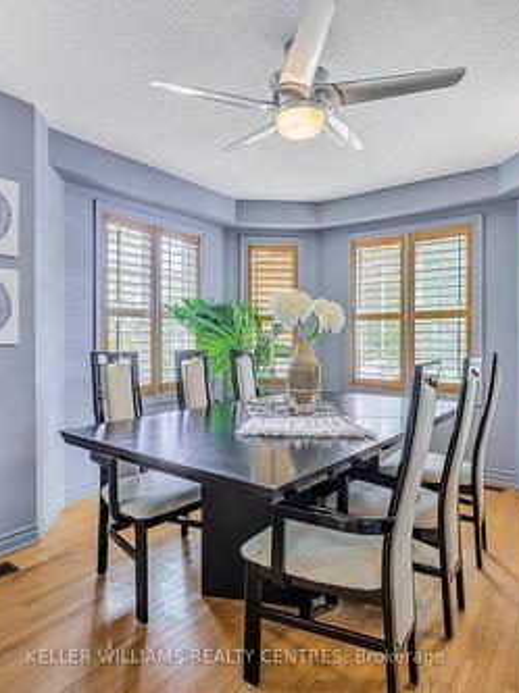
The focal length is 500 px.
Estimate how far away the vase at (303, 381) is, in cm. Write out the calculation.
Opposite edges: (303, 340), (303, 414)
Physical span ≈ 39.0 cm
Span in pixels = 414 - 340 = 74 px
Distance = focal length · physical span / span in pixels = 500 · 39.0 / 74 = 263.5 cm
